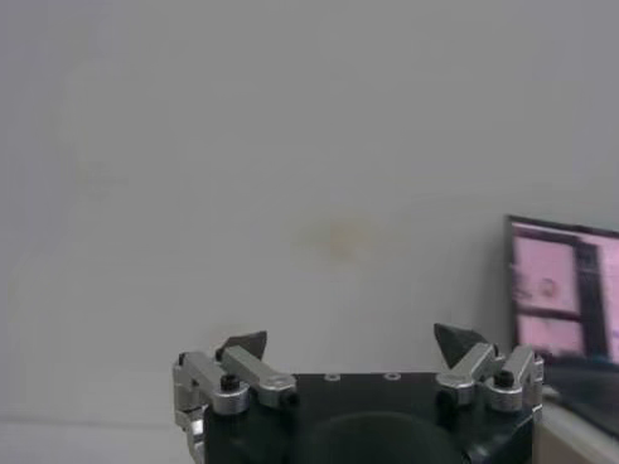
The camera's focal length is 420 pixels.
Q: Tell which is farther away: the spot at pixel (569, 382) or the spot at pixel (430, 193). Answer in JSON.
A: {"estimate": "spot at pixel (430, 193)"}
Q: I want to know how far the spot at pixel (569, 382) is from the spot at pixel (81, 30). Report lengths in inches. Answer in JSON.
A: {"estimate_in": 34.1}
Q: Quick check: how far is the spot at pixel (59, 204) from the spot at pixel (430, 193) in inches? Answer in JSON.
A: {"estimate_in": 22.7}
